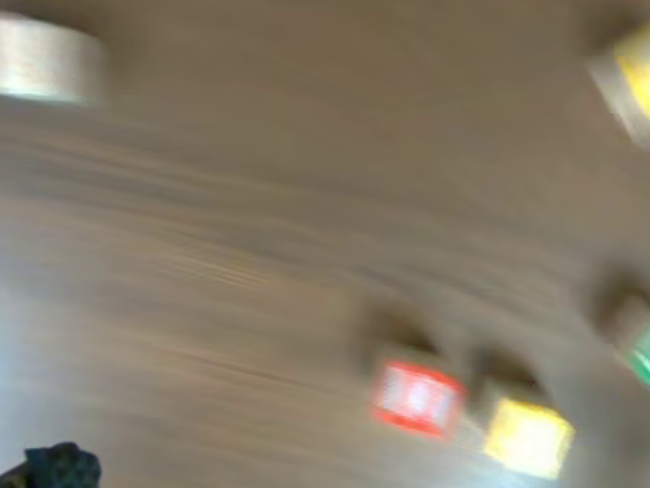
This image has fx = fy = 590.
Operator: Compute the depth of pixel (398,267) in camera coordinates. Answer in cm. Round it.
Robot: I'd say 29 centimetres.
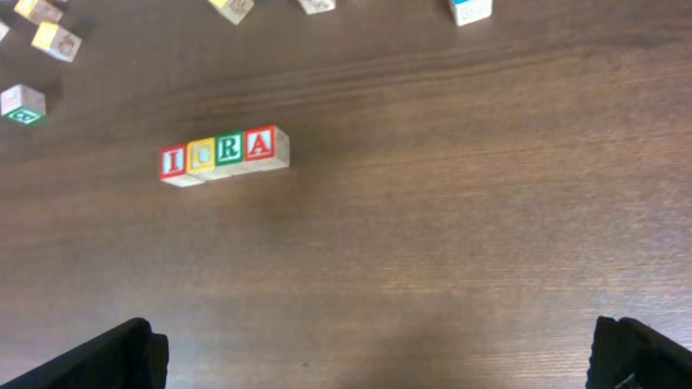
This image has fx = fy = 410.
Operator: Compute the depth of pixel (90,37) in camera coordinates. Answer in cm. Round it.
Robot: I'd say 51 centimetres.
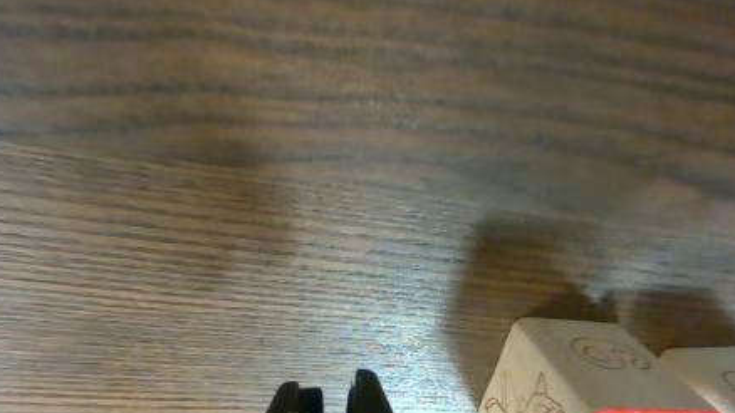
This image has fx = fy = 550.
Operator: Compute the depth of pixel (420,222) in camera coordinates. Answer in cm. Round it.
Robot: I'd say 11 centimetres.
